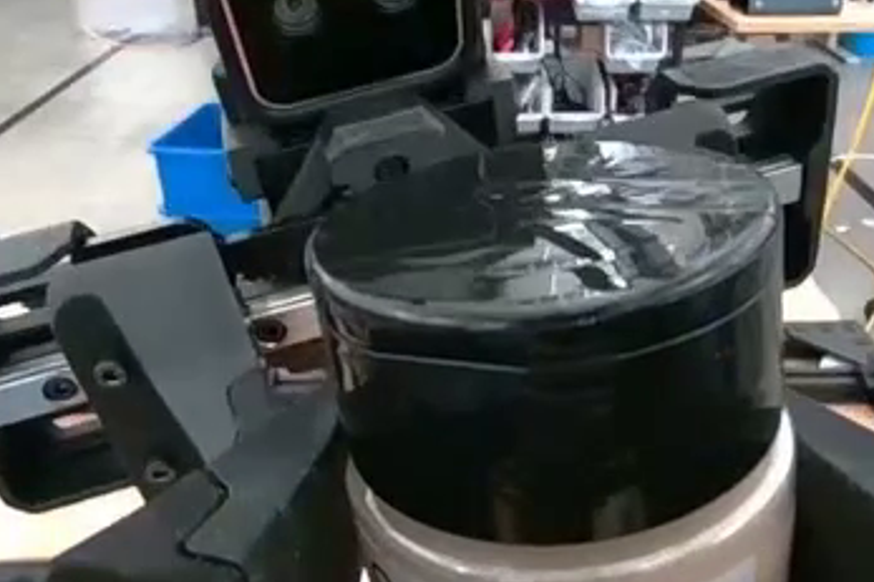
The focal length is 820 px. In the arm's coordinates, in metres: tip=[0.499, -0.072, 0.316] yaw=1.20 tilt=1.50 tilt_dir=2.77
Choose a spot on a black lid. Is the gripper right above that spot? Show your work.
Black lid: at (545, 253)
Going straight down, the gripper lands at: (535, 397)
Gap right in the image ~ -0.002 m
Gap up in the image ~ -0.025 m, after correcting for the viewing angle (in raw pixels, the point is above the landing spot)
Image right, in the arm's axes = (cos(yaw), sin(yaw)) = (cos(1.20), sin(1.20)) = (0.362, 0.932)
Image up, in the arm's axes = (-sin(yaw), cos(yaw)) = (-0.932, 0.362)
Move = gap right * image right + gap up * image up = -0.002 * (0.362, 0.932) + (-0.025) * (-0.932, 0.362) = (0.023, -0.011) m
New position = tip + move = (0.499, -0.072) + (0.023, -0.011) = (0.522, -0.083) m
Length of the move = sqrt(0.023**2 + (-0.011)**2) = 0.025 m
Lined up (within 0.02 m)? 0.025 >= 0.02, so no
